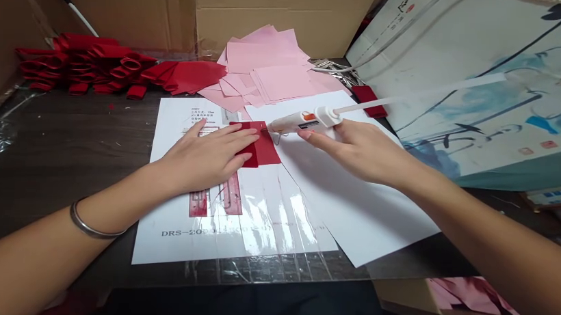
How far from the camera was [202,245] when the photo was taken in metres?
0.242

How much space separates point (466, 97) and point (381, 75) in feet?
0.539

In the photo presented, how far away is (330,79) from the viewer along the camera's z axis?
44.2 cm

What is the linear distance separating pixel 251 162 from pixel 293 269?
0.495 feet

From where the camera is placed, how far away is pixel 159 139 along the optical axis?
11.27 inches

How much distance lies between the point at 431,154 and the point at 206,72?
375mm

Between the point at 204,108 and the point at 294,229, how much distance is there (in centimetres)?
25.8

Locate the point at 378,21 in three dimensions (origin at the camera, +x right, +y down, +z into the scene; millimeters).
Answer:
(196, -359, 438)

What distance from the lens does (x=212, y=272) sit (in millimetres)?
236

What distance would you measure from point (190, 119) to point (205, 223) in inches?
7.66

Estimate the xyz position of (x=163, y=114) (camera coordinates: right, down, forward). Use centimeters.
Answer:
(-18.5, -8.7, 31.1)

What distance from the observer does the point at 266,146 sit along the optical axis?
1.084ft

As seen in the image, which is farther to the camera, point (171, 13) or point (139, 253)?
point (171, 13)

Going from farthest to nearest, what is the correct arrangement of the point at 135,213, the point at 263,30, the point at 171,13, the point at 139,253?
the point at 263,30 → the point at 171,13 → the point at 139,253 → the point at 135,213

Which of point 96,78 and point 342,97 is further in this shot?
point 342,97

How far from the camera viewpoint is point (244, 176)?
0.973 ft

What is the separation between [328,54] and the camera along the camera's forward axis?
504mm

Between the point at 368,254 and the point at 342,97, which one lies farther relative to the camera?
the point at 342,97

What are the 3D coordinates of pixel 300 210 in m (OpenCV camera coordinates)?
(0.019, 0.081, 0.296)

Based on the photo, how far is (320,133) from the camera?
0.276 meters

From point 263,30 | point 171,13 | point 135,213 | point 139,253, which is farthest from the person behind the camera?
point 263,30

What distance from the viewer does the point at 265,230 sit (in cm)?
27.2

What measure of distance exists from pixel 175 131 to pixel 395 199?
12.42 inches
